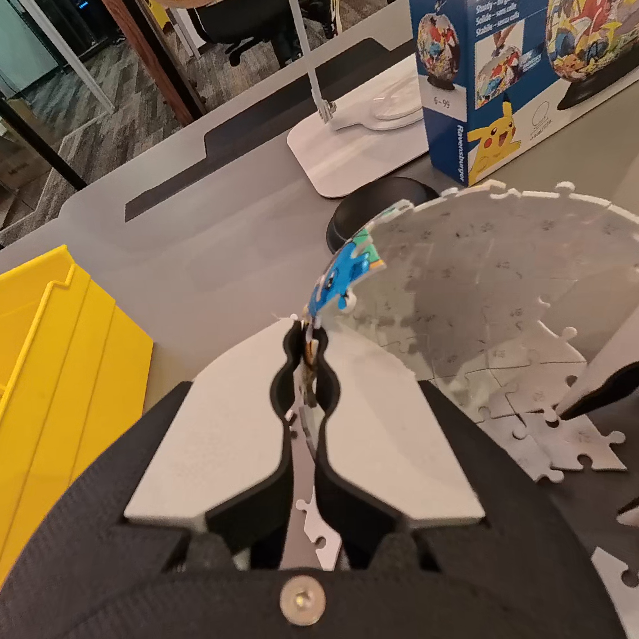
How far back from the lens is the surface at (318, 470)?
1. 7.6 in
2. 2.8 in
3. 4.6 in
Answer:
2
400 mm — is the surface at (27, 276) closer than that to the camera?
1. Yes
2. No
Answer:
1
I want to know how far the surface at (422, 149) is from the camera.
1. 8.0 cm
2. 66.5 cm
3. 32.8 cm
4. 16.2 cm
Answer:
3
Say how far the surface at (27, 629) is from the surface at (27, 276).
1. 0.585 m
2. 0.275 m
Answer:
2
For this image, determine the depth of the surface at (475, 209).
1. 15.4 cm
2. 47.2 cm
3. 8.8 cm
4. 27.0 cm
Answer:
1
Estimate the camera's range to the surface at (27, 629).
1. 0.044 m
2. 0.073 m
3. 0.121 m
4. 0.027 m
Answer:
1
